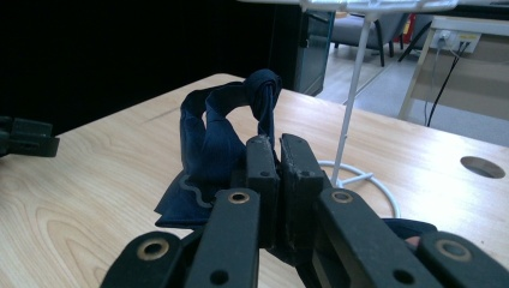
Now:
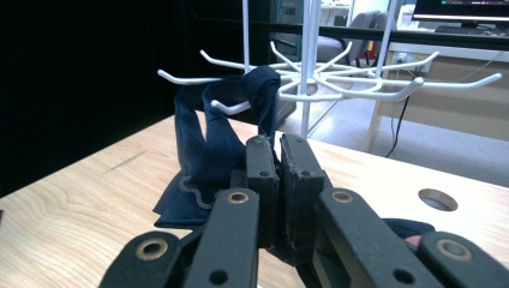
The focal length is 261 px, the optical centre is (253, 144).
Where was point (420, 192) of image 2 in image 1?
[462, 159]
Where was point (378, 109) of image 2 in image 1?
[412, 92]
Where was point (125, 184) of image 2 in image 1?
[163, 133]
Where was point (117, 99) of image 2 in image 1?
[147, 67]
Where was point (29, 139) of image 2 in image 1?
[67, 100]
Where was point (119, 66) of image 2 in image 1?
[151, 35]
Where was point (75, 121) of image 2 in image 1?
[108, 86]
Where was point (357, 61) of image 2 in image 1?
[390, 45]
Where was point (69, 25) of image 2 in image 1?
out of view
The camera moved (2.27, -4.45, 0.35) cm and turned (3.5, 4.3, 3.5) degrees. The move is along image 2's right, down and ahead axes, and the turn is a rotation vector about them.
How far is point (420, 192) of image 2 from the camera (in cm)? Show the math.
Match in image 1: (462, 159)
Lens distortion: small
Without the rotation = (462, 159) rotated by (-3.5, -4.3, -3.5) degrees = (433, 162)
Disparity in y = 162 - 192 = -30 px
Pixels from centre = 162 - 144 = 18 px
Depth = (focal length * move down - pixels from centre * move ahead) / disparity = (261 * (-4.45) - 18 * 0.35) / (-30) = (-1161.45 - 6.3) / (-30) = -1167.75 / (-30) = 38.9 cm
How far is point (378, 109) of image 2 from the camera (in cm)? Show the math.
Match in image 1: (412, 92)
Lens distortion: small
Without the rotation = (412, 92) rotated by (-3.5, -4.3, -3.5) degrees = (382, 102)
Disparity in y = 102 - 109 = -7 px, too small to triangulate
Estimated depth ≈ 143.1 cm
